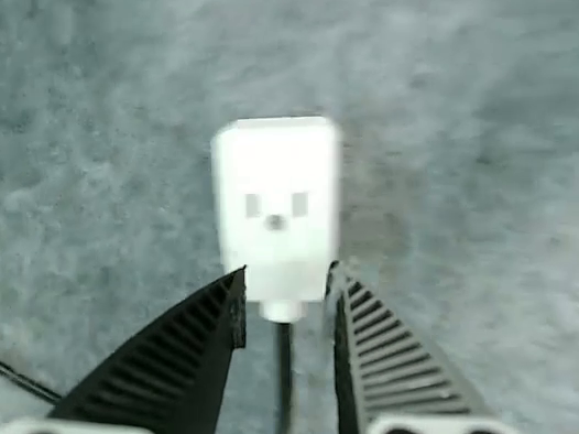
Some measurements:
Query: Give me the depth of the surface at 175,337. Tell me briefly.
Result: Depth: 10 cm.
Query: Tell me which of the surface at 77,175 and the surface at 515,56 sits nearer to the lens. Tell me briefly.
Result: Should be the surface at 515,56.
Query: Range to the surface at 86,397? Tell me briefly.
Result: 8 cm or so.
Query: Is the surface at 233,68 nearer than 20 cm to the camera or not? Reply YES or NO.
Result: YES.
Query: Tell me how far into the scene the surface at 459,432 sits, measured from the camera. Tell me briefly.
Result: Somewhere near 8 cm.
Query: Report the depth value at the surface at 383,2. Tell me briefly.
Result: Depth: 13 cm.
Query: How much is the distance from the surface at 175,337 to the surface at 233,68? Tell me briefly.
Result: ~7 cm
